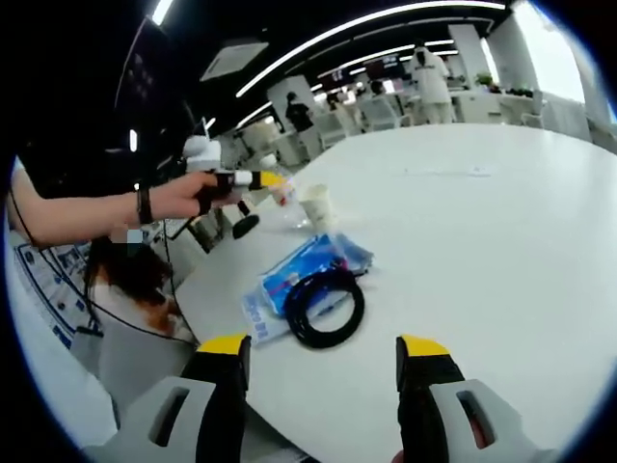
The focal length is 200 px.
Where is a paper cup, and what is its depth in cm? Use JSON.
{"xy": [315, 203], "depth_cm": 37.0}
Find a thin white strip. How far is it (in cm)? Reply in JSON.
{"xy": [266, 71], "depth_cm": 329.5}
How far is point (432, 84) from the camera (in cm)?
161.3
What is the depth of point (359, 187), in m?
0.515
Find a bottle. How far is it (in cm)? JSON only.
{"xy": [283, 193], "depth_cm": 41.7}
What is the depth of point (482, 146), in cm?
44.4
